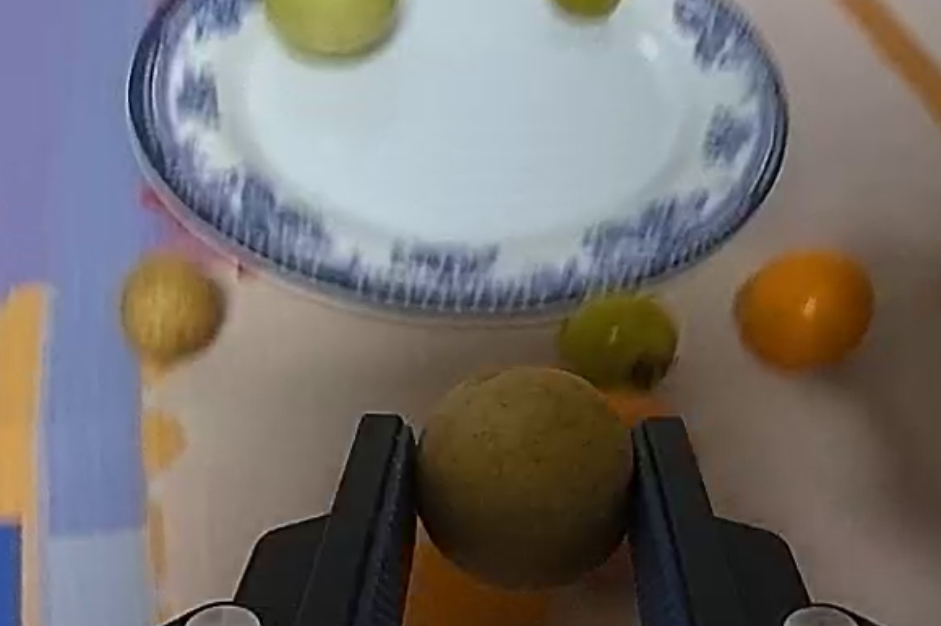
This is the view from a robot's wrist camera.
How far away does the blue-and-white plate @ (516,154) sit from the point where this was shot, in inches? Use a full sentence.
The distance between the camera and the blue-and-white plate @ (516,154) comes out to 12.4 in.
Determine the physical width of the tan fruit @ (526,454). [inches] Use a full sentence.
To grasp the tan fruit @ (526,454), the gripper must open about 0.9 in.
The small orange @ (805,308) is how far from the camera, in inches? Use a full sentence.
Seen from the camera, the small orange @ (805,308) lies at a depth of 9.9 in.
